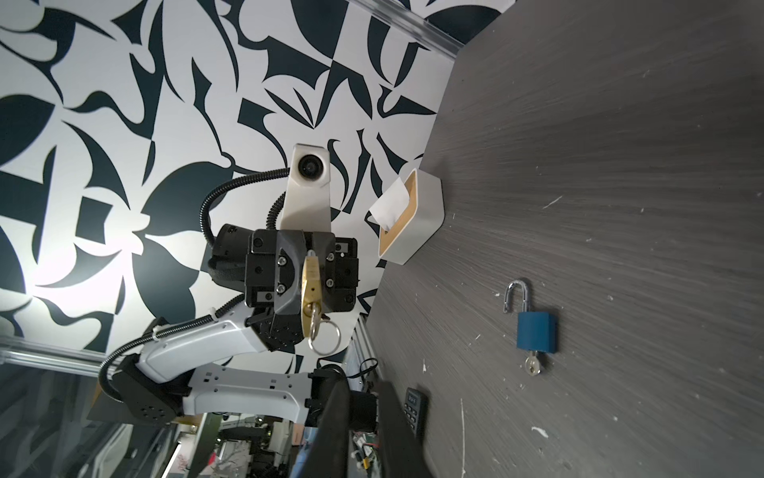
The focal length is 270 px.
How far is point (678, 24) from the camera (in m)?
0.231
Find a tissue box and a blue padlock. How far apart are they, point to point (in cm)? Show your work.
Tissue box: at (423, 216), depth ~ 49.7 cm
Blue padlock: at (537, 324), depth ~ 25.9 cm
Gap in the image plane ~ 13.3 cm
Depth gap = 49.7 - 25.9 = 23.8 cm
Distance = sqrt(gap in the image plane**2 + depth gap**2) = sqrt(13.3**2 + 23.8**2) = 27.3 cm
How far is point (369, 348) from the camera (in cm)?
67.3
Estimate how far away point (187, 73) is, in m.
0.615
